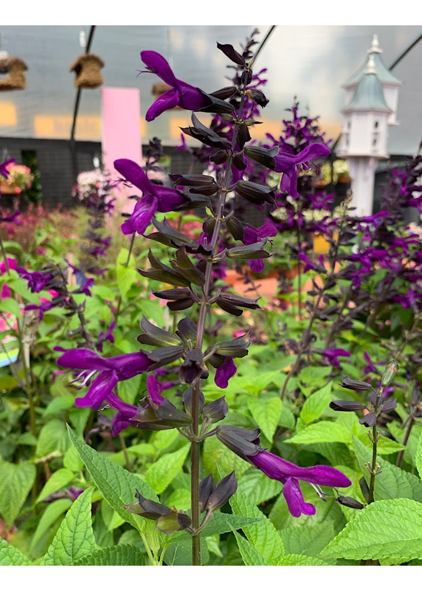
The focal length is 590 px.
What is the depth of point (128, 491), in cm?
29.3
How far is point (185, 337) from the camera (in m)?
0.28
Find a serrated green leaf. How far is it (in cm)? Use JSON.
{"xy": [113, 482], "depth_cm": 29.0}
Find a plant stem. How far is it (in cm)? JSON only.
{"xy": [201, 340], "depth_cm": 27.4}
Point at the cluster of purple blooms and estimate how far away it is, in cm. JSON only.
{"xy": [188, 276], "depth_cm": 27.5}
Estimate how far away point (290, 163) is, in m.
0.30
